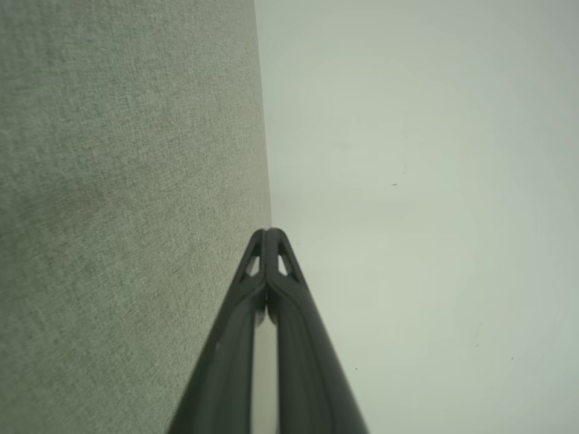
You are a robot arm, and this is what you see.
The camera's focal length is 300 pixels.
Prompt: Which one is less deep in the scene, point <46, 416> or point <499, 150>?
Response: point <46, 416>

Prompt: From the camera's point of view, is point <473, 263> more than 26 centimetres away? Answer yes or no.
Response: Yes.

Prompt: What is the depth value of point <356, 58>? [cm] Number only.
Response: 53.6

